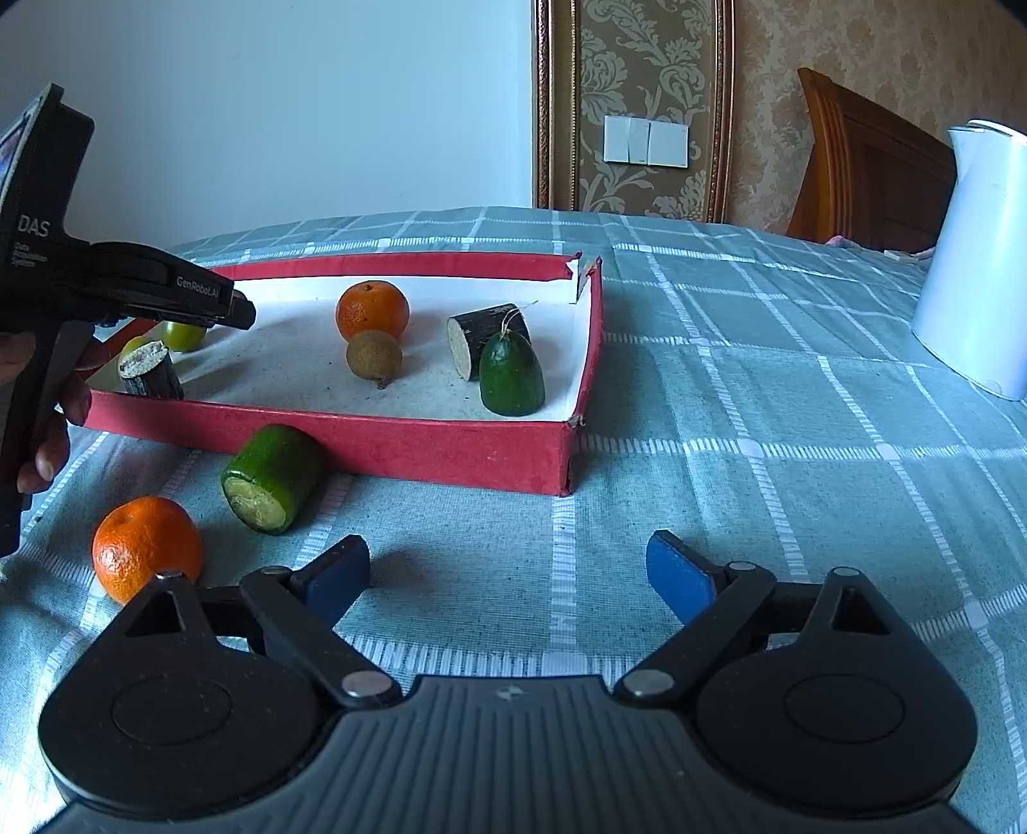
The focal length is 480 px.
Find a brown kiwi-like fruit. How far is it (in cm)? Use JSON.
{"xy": [374, 357], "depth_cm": 23.3}
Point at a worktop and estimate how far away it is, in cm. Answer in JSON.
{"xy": [770, 449], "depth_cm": 20.0}
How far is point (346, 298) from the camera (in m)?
0.262
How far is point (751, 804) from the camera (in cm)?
3.3
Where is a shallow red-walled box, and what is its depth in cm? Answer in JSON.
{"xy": [411, 442], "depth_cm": 17.0}
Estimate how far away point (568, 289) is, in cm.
31.4
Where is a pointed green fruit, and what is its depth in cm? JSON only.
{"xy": [511, 374], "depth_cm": 20.8}
